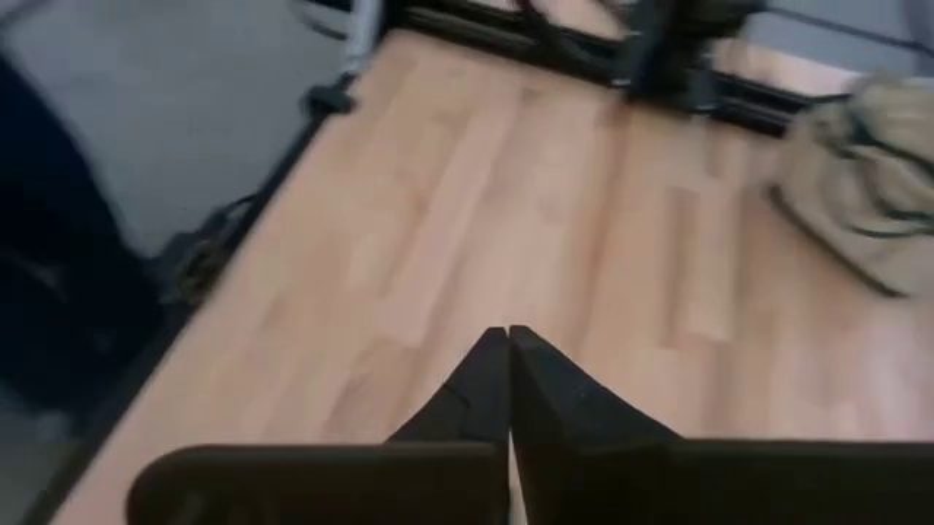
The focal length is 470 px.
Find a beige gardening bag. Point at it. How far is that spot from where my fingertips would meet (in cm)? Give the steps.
Where the fingertips would meet: at (508, 345), depth ≈ 10.9 cm
Beige gardening bag: at (854, 183), depth ≈ 44.2 cm
Ahead = object depth − fingertip depth = 44.2 − 10.9 = 33.3 cm
Right of the fingertips ≈ 36.0 cm
Down from the fingertips ≈ -9.6 cm
Total distance = √(ahead² + right² + down²) = √(33.3² + 36.0² + (-9.6)²) = 50.0 cm
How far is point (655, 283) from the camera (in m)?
0.468
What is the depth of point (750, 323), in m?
0.456
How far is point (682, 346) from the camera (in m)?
0.437
